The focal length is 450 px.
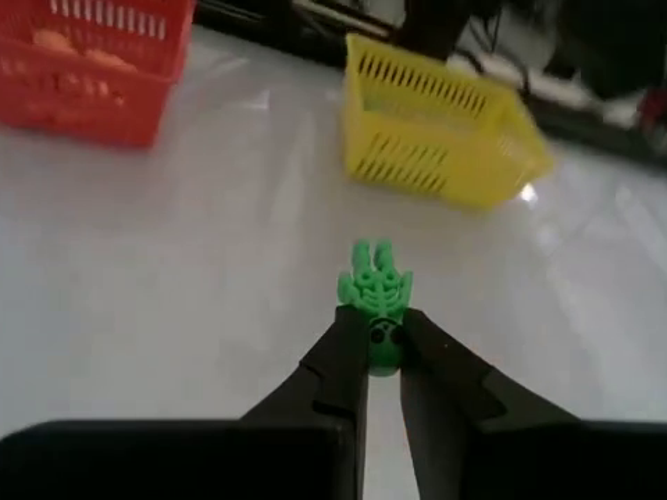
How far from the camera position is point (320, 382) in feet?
0.223

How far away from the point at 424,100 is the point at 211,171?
0.206 meters

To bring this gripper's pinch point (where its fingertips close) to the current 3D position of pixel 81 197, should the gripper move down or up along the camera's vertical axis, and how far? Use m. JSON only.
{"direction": "up", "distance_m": 0.047}

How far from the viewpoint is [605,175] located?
54.1 cm

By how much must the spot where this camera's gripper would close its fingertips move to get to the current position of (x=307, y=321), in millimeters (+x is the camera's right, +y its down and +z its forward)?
(-26, 19, 128)

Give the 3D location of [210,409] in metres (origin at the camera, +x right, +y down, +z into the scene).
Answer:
(-0.053, 0.069, 0.193)

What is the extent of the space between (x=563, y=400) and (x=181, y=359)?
23.1 centimetres

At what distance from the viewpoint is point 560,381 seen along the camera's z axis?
288 millimetres

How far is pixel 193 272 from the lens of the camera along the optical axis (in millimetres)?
232

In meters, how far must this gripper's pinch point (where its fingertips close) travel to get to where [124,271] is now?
0.159

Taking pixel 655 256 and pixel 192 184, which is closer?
pixel 192 184

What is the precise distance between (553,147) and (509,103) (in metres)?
0.180

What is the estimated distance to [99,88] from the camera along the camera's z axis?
0.760 ft

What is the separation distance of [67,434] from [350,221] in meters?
0.268

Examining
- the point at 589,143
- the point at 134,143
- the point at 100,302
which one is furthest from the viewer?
the point at 589,143

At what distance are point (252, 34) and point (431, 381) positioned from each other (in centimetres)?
38.5

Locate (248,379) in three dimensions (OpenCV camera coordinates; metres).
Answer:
(-0.039, 0.060, 0.206)

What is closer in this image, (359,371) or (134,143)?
(359,371)

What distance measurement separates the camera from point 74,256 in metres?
0.217

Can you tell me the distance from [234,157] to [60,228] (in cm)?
11.4

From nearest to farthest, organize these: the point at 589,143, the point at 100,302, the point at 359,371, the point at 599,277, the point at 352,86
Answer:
the point at 359,371 < the point at 100,302 < the point at 352,86 < the point at 599,277 < the point at 589,143

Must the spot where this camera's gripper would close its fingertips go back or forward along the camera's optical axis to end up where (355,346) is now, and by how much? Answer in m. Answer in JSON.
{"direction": "back", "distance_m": 0.027}

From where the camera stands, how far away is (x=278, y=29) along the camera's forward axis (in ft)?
1.276

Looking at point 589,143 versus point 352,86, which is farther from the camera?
point 589,143

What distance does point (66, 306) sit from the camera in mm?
200

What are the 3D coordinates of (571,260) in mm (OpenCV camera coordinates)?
(210, 9, 388)

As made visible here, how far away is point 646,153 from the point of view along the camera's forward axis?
1.899 feet
